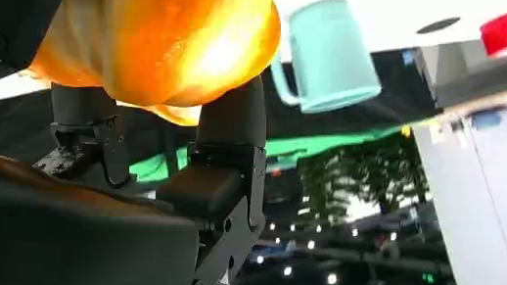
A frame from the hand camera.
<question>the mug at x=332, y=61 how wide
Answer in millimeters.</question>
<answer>89</answer>
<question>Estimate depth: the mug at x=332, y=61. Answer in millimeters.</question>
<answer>353</answer>
